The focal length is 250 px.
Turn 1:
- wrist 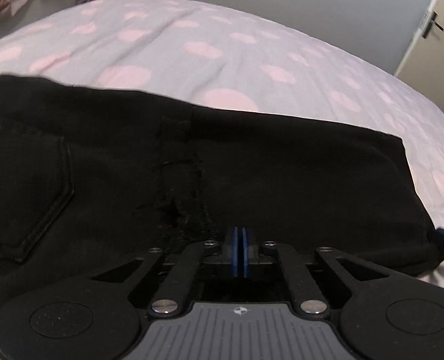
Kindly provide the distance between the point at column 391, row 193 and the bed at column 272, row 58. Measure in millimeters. 387 mm
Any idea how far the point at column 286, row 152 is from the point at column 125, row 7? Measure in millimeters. 695 mm
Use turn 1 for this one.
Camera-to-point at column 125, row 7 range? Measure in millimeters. 579 mm
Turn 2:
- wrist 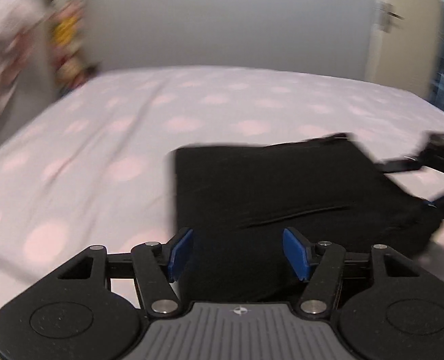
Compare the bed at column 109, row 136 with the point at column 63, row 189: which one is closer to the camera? the point at column 63, row 189
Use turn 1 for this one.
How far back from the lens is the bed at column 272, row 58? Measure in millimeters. 483 mm
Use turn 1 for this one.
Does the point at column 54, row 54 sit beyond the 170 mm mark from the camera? yes
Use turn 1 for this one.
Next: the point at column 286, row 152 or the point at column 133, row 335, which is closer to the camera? the point at column 133, row 335
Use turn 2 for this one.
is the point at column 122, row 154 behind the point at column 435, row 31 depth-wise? no
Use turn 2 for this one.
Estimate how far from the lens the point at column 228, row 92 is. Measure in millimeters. 682 mm
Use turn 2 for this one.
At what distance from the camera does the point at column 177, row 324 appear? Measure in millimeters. 57 mm
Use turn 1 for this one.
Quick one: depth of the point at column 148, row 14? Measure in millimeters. 534 mm
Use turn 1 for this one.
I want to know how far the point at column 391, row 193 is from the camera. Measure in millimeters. 215 mm
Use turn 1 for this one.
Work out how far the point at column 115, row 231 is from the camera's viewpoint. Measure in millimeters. 139 mm
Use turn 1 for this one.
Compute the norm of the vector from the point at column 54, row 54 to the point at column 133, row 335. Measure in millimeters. 430 mm
